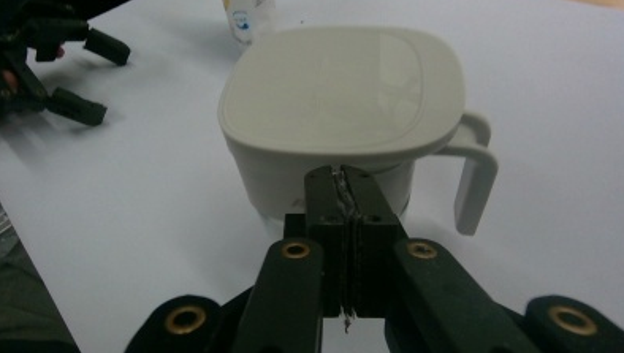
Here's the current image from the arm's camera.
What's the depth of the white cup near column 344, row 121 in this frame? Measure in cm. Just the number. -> 12
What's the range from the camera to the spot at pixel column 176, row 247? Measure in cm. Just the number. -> 22
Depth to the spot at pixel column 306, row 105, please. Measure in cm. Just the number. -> 13
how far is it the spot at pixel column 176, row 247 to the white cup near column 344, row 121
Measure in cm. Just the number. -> 16
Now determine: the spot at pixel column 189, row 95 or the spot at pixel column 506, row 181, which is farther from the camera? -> spot at pixel column 189, row 95
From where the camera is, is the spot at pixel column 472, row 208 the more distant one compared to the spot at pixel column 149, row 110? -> no
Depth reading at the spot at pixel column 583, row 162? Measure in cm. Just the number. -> 23
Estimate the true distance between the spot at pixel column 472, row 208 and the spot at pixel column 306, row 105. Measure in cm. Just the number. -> 10
